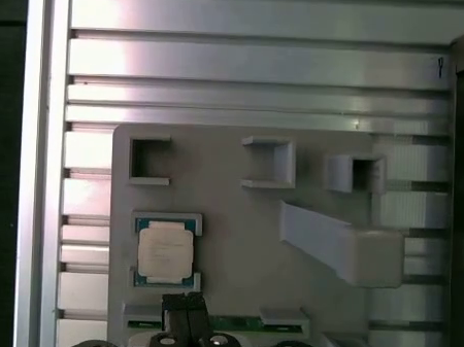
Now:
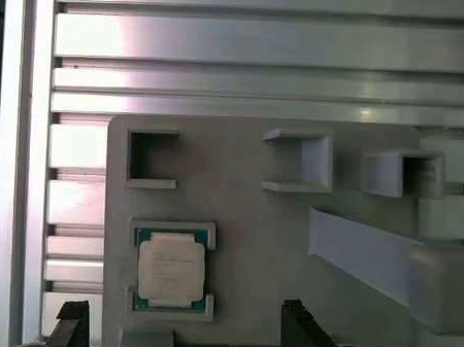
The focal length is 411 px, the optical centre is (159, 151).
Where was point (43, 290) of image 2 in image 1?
[59, 271]
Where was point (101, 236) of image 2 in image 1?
[107, 225]
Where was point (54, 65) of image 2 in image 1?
[67, 82]
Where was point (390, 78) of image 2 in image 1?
[349, 93]
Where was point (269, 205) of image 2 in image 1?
[247, 199]
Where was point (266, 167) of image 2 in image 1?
[245, 167]
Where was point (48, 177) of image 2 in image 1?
[63, 176]
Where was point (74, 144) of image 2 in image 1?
[85, 148]
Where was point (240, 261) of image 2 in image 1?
[223, 245]
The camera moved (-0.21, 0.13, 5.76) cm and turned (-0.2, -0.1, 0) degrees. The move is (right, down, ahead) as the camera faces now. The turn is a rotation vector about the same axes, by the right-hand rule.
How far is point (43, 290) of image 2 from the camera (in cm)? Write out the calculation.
Same point in image 1: (59, 271)
Lens distortion: small
With the camera's turn undone = (59, 271) rotated by (0.2, 0.1, 0) degrees = (60, 269)
Disparity in y = 269 - 290 = -21 px
Pixels from centre = 269 - 151 = 118 px
Depth = (focal length · move down - pixels from centre · move ahead) / disparity = (411 · 0.13 - 118 · 5.76) / (-21) = (53.43 - 679.68) / (-21) = -626.25 / (-21) = 29.8 cm
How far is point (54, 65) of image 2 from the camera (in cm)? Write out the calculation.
Same point in image 1: (67, 82)
Lens distortion: small
With the camera's turn undone = (67, 82) rotated by (0.2, 0.1, 0) degrees = (68, 81)
Disparity in y = 81 - 65 = 16 px
Pixels from centre = 81 - 151 = -70 px
Depth = (focal length · move down - pixels from centre · move ahead) / disparity = (411 · 0.13 - (-70) · 5.76) / 16 = (53.43 - (-403.2)) / 16 = 456.63 / 16 = 28.5 cm
